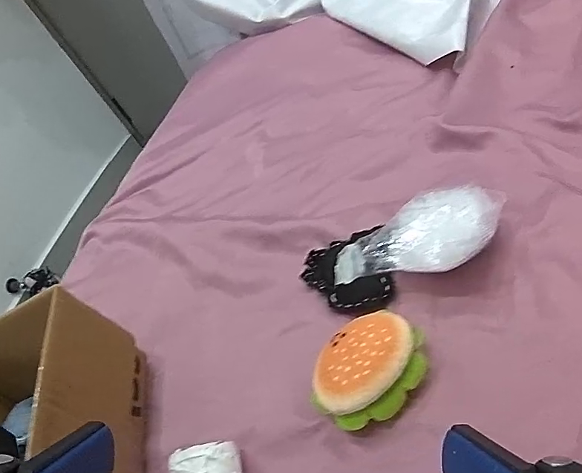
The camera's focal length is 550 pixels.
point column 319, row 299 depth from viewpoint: 352 mm
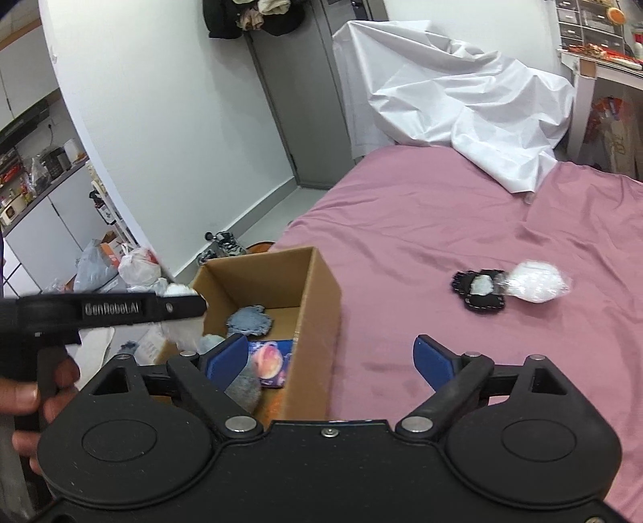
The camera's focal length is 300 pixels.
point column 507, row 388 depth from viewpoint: 77 mm
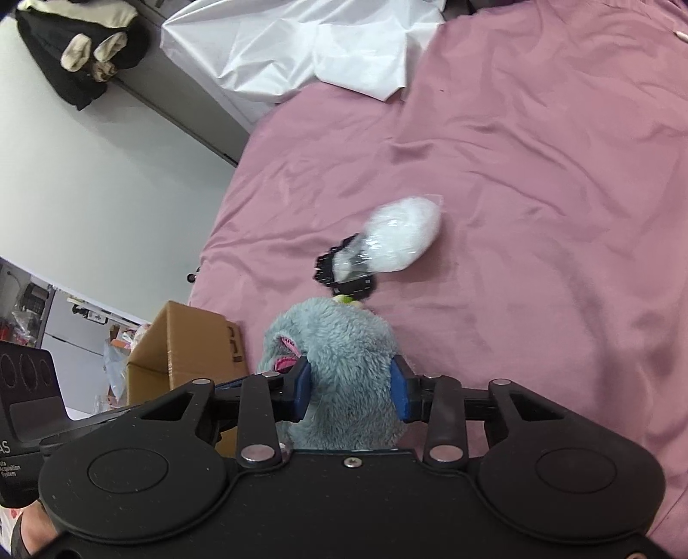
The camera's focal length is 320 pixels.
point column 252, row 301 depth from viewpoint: 368 mm
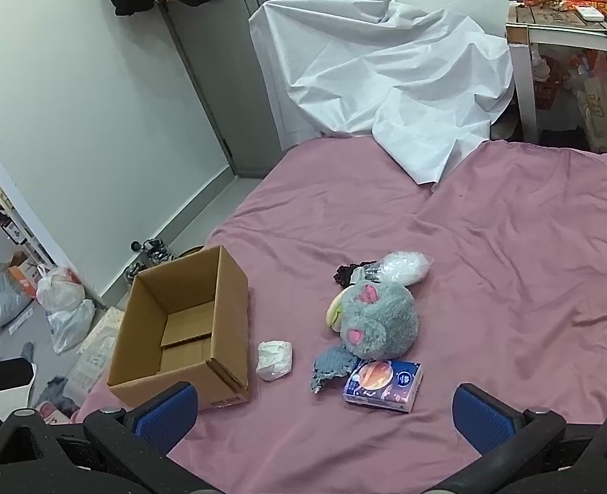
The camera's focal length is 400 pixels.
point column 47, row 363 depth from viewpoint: 1371 mm
